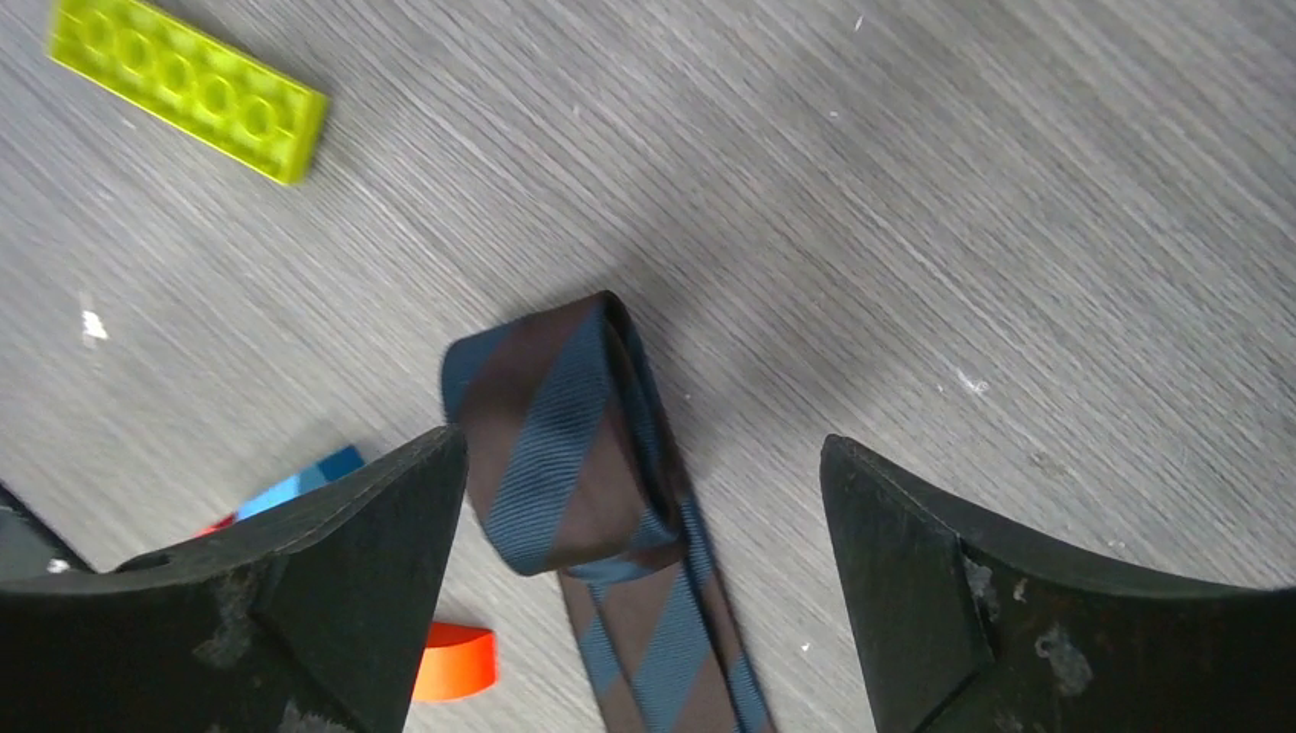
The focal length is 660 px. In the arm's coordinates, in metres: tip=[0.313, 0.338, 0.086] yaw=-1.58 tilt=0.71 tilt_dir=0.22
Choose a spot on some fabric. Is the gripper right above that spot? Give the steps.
Fabric: pixel (578, 481)
Going straight down, the gripper lands at: (685, 379)
Gap right in the image ≈ -0.021 m
Gap up in the image ≈ -0.019 m
Image right, in the arm's axes = (cos(yaw), sin(yaw)) = (cos(-1.58), sin(-1.58)) = (-0.009, -1.000)
Image up, in the arm's axes = (-sin(yaw), cos(yaw)) = (1.000, -0.009)
Move = gap right * image right + gap up * image up = -0.021 * (-0.009, -1.000) + (-0.019) * (1.000, -0.009) = (-0.019, 0.021) m
Goal = tip + move = (0.313, 0.338) + (-0.019, 0.021) = (0.294, 0.359) m
Distance to move = sqrt((-0.019)^2 + 0.021^2) = 0.028 m
Lined up (within 0.02 m)? 0.028 >= 0.02, so no
